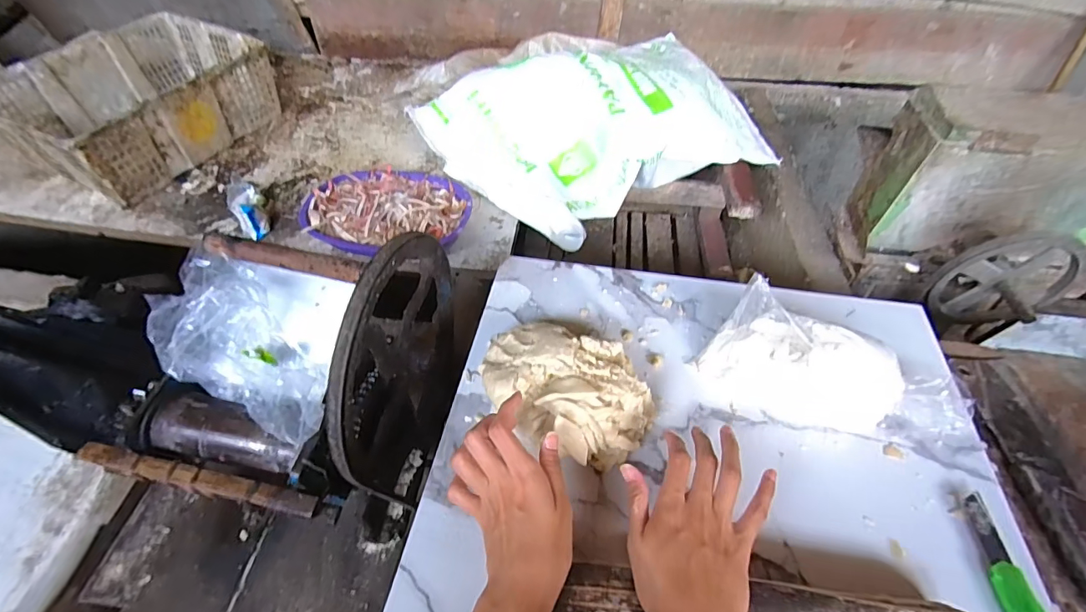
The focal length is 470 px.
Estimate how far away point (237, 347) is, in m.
0.42
